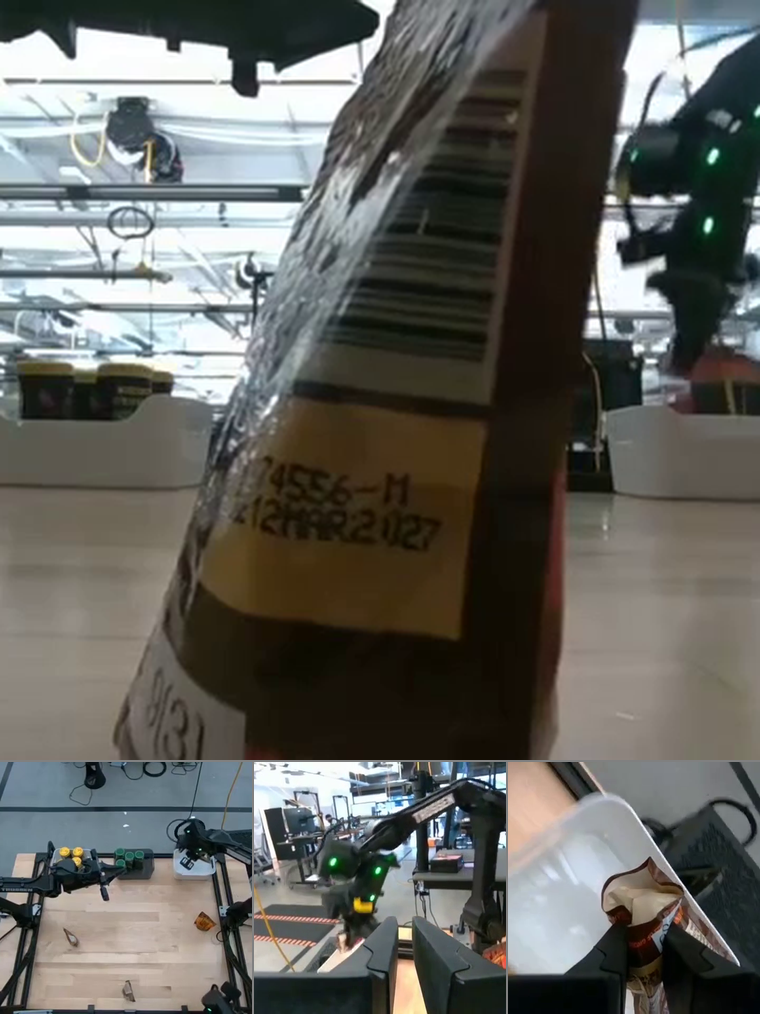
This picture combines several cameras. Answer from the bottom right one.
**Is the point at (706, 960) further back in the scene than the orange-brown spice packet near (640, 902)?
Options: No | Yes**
No

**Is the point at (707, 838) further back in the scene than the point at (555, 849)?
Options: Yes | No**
Yes

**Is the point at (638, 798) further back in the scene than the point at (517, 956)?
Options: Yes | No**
Yes

